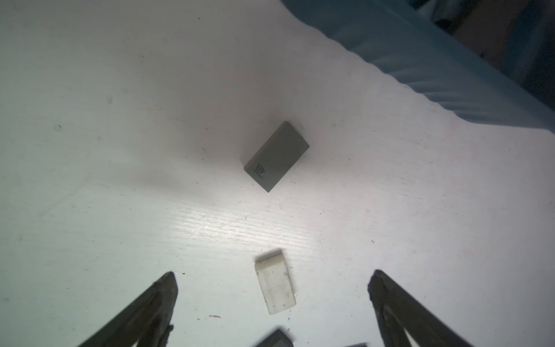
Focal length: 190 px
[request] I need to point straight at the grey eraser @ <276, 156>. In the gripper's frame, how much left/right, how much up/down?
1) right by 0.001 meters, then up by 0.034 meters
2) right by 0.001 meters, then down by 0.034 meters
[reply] 1
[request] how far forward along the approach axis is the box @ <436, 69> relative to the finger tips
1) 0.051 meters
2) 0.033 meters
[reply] 1
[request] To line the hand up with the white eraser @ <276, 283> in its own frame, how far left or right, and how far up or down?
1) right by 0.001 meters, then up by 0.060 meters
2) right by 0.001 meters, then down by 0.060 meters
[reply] 2
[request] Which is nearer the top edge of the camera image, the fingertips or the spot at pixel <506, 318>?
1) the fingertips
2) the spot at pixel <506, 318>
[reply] 1
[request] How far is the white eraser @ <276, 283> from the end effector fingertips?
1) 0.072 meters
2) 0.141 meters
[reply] 1
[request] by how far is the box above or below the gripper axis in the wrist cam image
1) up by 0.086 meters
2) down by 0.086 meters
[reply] 1
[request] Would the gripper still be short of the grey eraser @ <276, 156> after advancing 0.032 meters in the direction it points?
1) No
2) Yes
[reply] 2
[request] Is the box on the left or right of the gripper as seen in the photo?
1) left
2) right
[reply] 2
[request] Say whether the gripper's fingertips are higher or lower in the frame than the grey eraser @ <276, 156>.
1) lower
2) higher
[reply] 1
